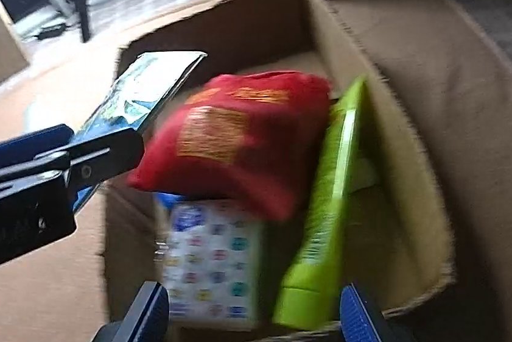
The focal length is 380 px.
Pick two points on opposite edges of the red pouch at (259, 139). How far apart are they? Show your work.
Actual size ~ 9.5 cm
Opposite edges: (168, 118), (315, 153)
Size in the image = sqrt((315 - 168)**2 + (153 - 118)**2) = 151 px
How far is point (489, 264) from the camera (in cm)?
19.2
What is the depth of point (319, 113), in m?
0.24
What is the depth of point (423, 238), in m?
0.18
